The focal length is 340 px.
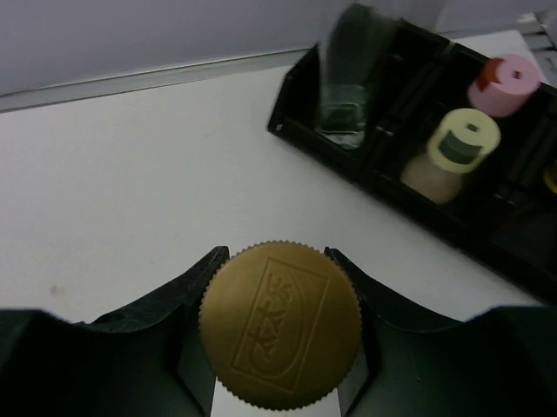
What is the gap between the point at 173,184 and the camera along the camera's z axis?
0.406 metres

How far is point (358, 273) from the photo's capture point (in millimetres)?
109

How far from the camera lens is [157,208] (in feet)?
1.300

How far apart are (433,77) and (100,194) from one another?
1.290 feet

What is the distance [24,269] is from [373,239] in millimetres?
386

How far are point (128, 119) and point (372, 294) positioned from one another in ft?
1.443

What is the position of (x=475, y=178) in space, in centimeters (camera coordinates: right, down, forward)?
(22.2, -3.2, 37.7)

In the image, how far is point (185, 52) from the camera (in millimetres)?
469

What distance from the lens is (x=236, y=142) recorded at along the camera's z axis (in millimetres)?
423

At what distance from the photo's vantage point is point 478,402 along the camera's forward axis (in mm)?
38

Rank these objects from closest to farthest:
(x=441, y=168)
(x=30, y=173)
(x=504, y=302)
(x=441, y=168)
(x=504, y=302)
(x=30, y=173)

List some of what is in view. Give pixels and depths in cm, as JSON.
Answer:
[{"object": "brown-capped bottle", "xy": [280, 334], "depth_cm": 6.9}, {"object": "black compartmented tray", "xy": [300, 97], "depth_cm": 39.2}]

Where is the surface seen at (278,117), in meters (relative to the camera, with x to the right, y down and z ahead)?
(0.004, -0.099, 0.381)

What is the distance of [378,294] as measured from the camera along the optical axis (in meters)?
0.090

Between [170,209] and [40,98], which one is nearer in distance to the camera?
[170,209]

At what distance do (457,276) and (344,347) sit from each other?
1.081ft

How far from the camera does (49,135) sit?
1.458 ft

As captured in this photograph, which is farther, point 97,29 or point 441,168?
point 97,29
